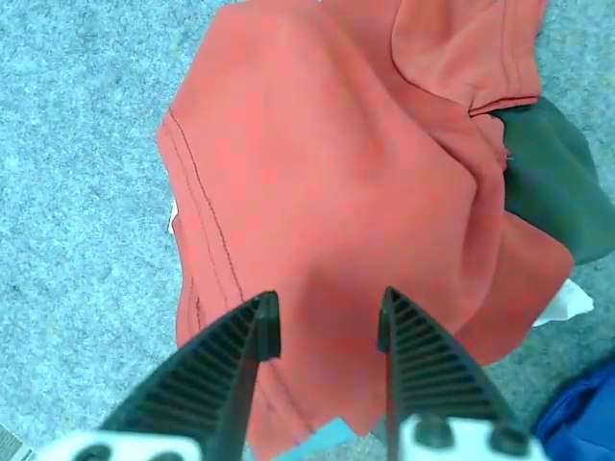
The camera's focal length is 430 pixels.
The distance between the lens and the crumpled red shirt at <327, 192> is 0.149m.
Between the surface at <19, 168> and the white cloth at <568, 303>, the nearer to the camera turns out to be the white cloth at <568, 303>.
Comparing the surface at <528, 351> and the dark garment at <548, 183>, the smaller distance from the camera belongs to the dark garment at <548, 183>.
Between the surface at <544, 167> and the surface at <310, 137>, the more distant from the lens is the surface at <544, 167>.
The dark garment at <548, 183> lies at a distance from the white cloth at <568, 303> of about 0.059m.
